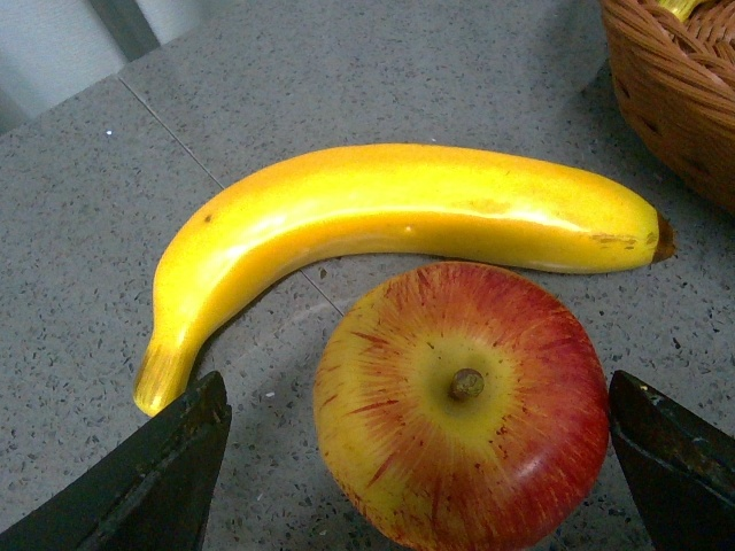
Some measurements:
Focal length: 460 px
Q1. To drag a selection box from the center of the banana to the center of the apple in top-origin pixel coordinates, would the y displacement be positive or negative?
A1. Positive.

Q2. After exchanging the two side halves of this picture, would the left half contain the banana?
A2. Yes.

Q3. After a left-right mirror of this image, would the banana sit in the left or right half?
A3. Left.

